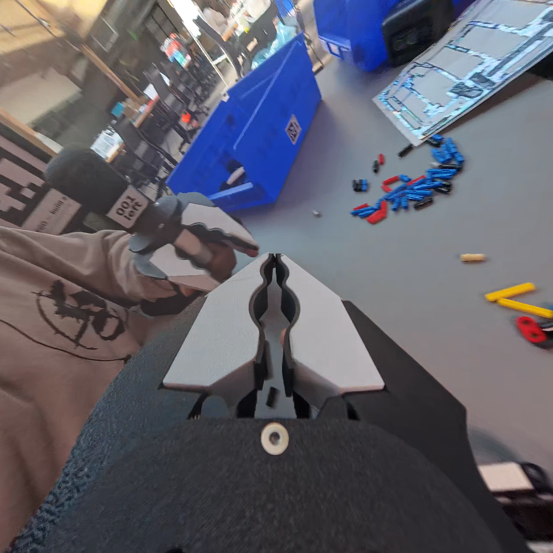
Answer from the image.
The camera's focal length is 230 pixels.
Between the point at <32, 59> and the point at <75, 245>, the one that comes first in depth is the point at <75, 245>.
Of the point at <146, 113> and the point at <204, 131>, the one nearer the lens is the point at <204, 131>.
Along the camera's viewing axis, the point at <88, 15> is 4.76m out.
